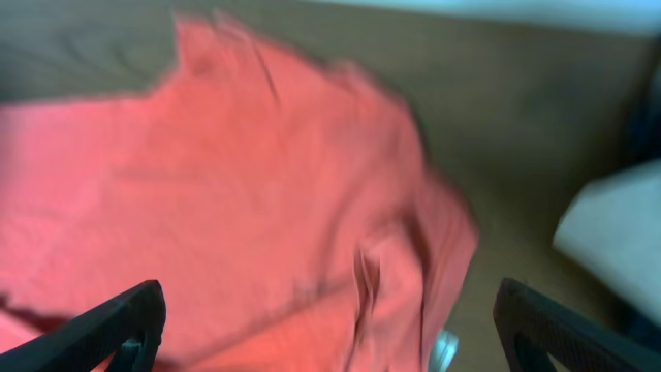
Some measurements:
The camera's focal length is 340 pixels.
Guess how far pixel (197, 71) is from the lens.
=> 36.6 cm.
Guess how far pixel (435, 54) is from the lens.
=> 31.8 cm.
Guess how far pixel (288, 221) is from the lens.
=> 29.5 cm.
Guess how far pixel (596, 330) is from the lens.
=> 6.5 cm.
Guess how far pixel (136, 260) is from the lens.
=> 31.1 cm.
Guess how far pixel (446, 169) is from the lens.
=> 28.3 cm.
